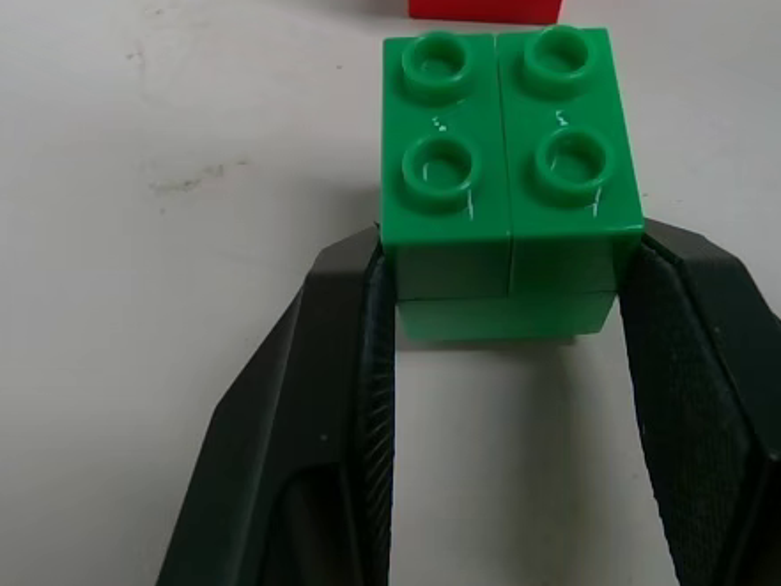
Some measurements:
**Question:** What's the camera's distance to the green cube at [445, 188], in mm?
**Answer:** It's about 91 mm away.

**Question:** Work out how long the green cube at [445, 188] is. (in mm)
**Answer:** around 38 mm

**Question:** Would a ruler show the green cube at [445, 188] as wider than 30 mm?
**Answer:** Nope

